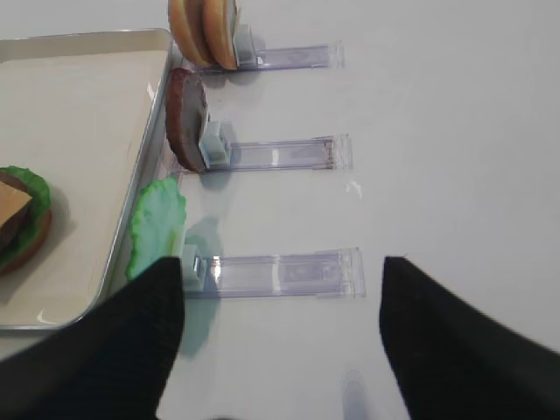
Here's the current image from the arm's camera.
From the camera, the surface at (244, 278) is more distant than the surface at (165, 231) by 4.6 centimeters.
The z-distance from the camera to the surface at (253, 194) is 39.6 centimeters.
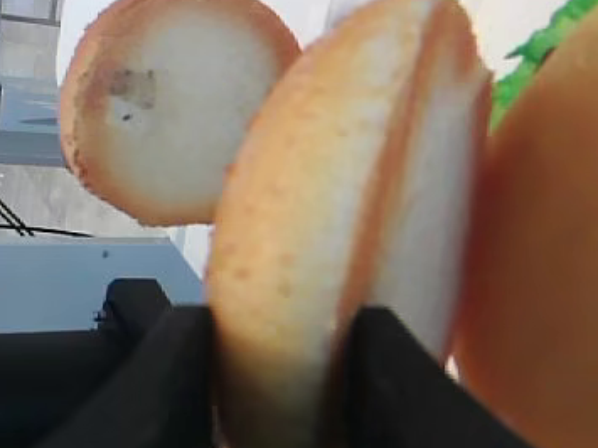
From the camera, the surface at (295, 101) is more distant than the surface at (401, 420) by 2.9 centimeters.
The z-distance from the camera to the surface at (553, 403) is 15.3 centimeters.
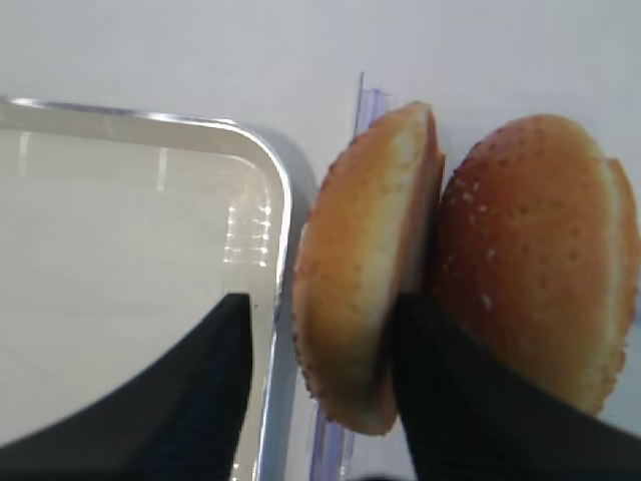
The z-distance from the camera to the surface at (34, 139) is 20.5 centimeters.
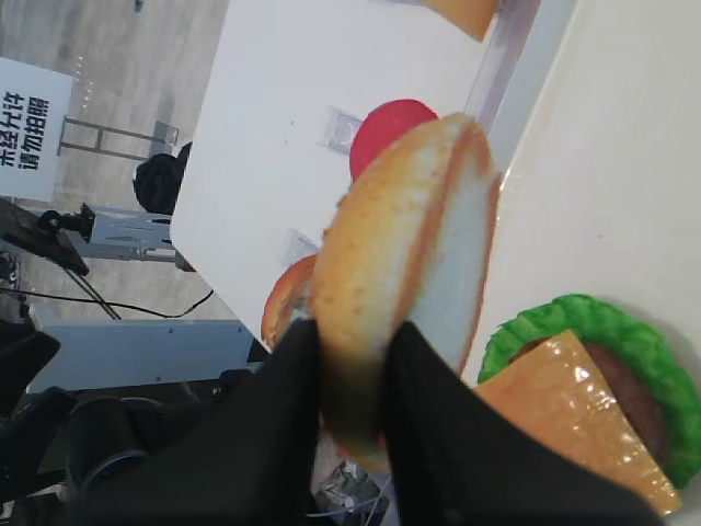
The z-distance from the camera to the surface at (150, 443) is 48.1 centimeters.
